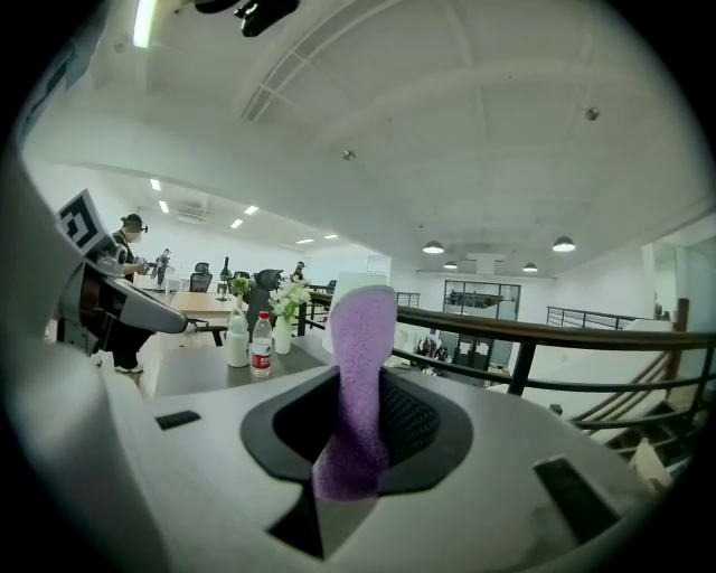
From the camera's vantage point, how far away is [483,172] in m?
2.434

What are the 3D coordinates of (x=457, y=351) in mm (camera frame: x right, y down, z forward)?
(4233, 3020, 6489)

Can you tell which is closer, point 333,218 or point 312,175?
point 312,175

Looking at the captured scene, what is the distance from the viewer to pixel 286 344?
2.281 feet

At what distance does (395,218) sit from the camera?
177.93 inches

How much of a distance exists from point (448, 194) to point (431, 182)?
53.4 centimetres

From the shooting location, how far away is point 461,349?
643.6 centimetres

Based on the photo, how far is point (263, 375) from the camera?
48.6 cm

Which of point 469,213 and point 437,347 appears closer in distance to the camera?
point 469,213

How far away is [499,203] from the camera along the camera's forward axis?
9.961 feet

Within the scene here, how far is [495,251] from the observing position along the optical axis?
5.074m

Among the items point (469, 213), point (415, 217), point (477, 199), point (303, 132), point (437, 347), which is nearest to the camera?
point (303, 132)

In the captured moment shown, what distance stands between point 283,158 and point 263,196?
708 mm

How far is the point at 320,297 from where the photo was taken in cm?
114.3

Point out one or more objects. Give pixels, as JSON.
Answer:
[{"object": "cloth", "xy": [356, 381]}]

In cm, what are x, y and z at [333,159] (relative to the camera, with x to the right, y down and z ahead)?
(-49.7, -233.3, 274.2)

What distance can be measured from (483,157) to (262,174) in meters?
3.660

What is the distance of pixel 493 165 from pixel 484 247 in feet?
12.106
